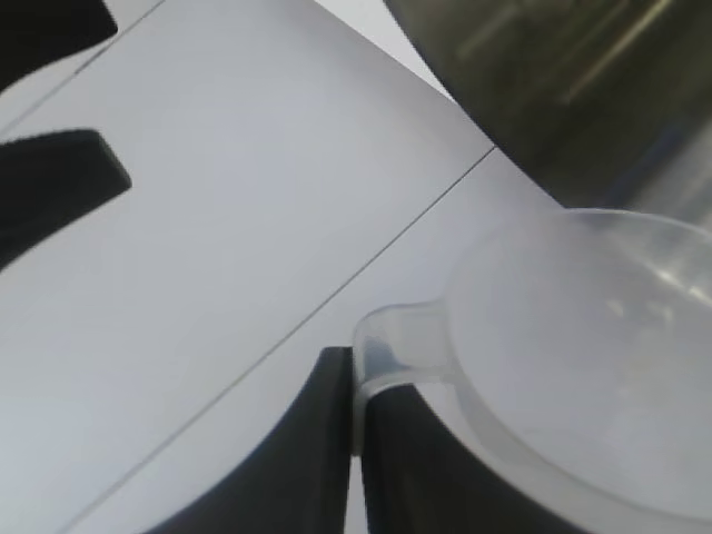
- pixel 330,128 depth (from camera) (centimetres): 52.4
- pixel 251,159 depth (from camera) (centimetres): 53.3
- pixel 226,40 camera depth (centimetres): 58.5
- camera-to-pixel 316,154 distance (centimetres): 51.8
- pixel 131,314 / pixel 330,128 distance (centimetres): 24.5
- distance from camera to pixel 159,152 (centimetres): 56.0
